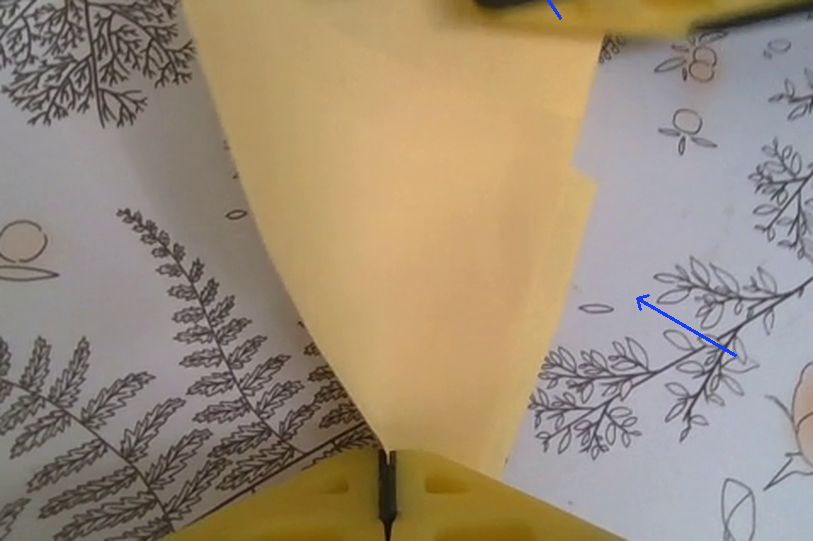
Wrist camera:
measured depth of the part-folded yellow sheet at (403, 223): 11 centimeters
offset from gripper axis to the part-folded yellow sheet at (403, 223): Right by 0 centimeters and up by 3 centimeters
